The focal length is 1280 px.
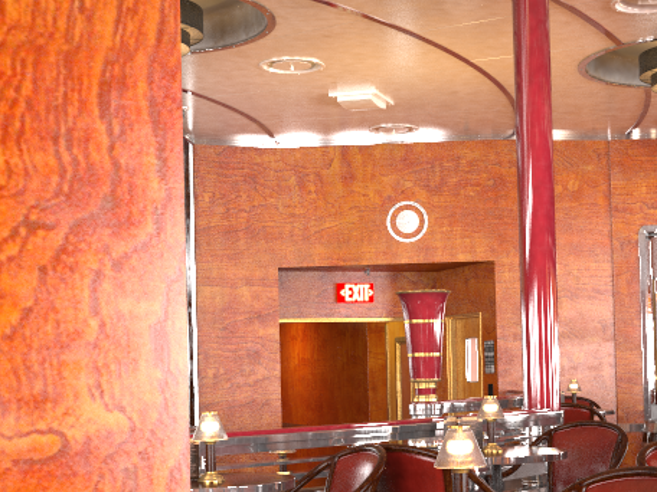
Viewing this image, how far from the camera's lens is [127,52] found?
2210mm

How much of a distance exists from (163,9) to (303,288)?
33.3 ft

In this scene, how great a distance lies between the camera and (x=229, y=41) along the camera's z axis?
27.4 feet

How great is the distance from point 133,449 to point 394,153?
31.9 feet

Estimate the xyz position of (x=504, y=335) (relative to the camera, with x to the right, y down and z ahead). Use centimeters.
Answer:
(160, 81, 1147)

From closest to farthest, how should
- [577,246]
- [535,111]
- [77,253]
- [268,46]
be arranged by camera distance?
1. [77,253]
2. [535,111]
3. [268,46]
4. [577,246]

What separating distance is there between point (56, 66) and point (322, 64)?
6792mm

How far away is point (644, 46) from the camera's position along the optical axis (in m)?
9.32

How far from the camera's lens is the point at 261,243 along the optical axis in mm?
11805

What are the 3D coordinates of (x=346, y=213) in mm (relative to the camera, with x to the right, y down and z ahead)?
(171, -293, 11776)

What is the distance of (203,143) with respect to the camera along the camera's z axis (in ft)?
38.5

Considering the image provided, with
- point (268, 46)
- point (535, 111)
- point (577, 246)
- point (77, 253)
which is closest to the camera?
point (77, 253)

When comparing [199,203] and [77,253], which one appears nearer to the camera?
[77,253]

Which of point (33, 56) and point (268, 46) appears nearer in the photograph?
point (33, 56)

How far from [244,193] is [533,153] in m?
5.20

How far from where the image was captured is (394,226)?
11694 mm

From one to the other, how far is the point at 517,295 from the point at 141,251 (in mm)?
9563

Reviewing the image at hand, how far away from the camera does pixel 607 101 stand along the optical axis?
33.6ft

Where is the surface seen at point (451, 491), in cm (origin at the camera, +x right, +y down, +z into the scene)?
(48, 95, 489)

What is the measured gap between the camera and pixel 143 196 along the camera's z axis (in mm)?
2196

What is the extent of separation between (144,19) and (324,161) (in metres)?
9.63

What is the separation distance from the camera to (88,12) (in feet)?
7.17

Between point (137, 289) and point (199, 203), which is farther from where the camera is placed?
point (199, 203)
